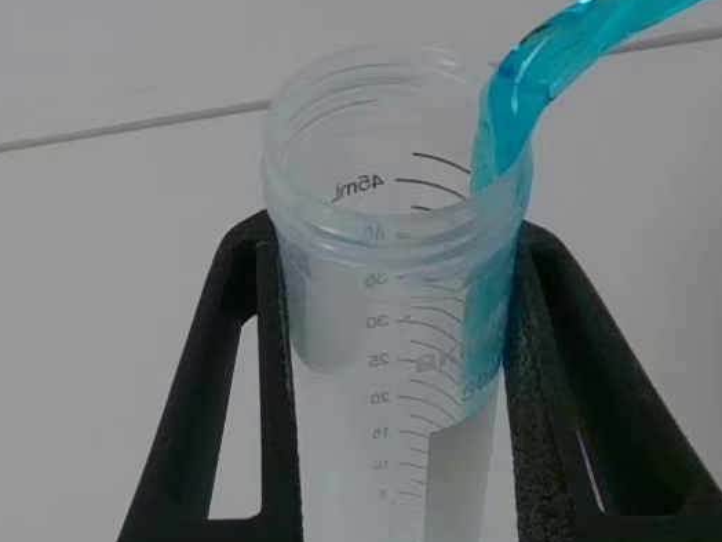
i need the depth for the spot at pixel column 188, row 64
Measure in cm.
43

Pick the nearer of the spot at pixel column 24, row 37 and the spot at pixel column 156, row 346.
spot at pixel column 156, row 346

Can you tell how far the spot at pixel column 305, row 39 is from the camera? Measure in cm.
43

